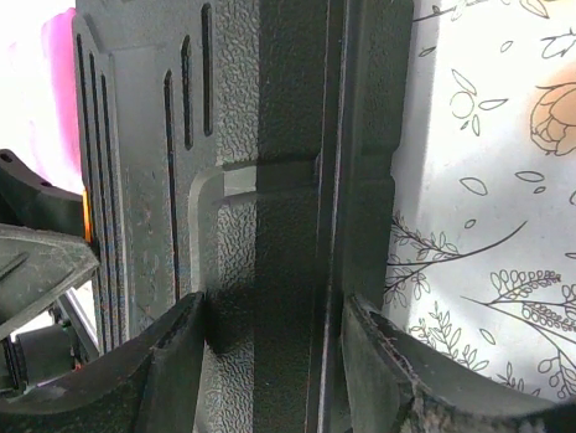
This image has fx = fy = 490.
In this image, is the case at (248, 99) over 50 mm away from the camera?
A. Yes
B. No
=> A.
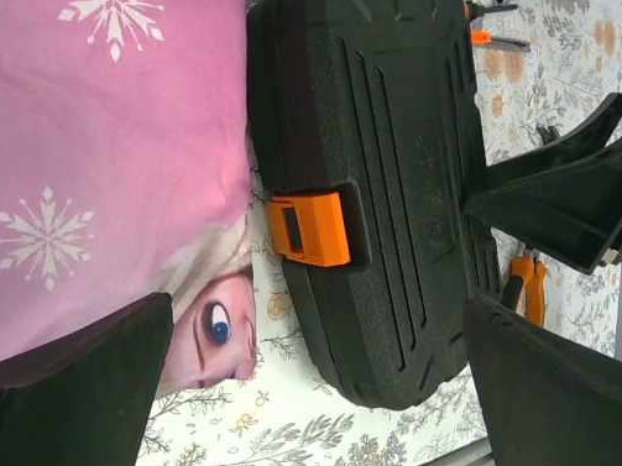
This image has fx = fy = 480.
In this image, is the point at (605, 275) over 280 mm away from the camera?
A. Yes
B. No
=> A.
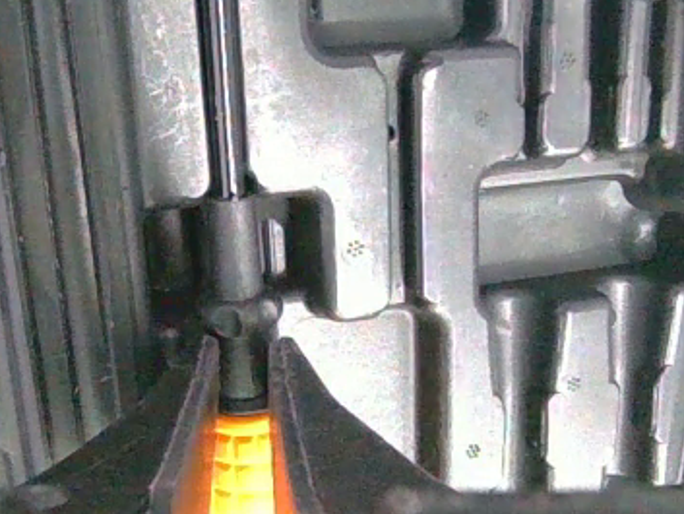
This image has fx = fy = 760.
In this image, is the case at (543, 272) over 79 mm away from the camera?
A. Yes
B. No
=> A.
